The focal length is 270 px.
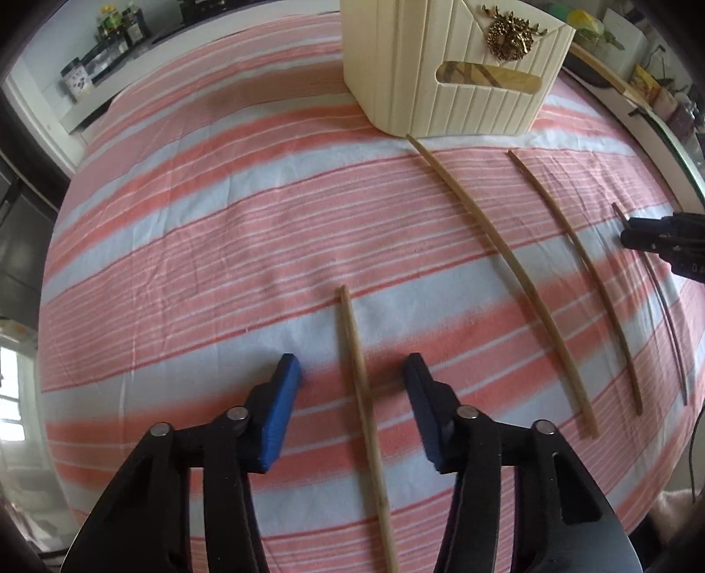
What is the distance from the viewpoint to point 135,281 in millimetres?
136

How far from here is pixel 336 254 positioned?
0.139 meters

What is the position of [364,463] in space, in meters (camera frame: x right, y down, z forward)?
(0.006, 0.077, 0.105)

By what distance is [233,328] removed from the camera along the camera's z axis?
0.127m

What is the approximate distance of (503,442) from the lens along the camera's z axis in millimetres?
64

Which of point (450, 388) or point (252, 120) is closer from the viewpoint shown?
point (450, 388)

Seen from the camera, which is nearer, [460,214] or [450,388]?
[450,388]

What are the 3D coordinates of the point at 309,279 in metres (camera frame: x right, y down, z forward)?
(-0.020, -0.006, 0.135)

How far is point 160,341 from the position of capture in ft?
0.410

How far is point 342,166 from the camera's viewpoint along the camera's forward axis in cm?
15.9

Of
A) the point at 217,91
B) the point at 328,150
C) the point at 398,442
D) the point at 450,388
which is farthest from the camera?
the point at 217,91

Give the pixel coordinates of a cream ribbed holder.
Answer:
(458,66)

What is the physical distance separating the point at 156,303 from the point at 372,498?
0.515 ft

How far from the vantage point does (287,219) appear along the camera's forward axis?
14.7 cm

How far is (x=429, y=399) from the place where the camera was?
0.082 meters

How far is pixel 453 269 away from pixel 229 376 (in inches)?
4.94

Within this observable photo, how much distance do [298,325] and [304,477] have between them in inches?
2.88

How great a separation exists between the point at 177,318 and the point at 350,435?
109 mm
